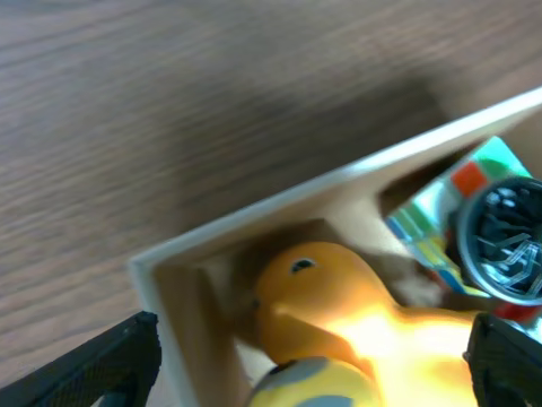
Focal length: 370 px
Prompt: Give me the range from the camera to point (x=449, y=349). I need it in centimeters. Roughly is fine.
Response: 15 centimeters

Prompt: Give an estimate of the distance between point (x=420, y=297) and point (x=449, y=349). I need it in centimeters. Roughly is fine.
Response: 6 centimeters

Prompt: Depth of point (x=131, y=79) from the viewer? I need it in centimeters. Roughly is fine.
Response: 25 centimeters

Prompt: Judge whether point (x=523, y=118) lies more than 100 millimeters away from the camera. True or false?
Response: True

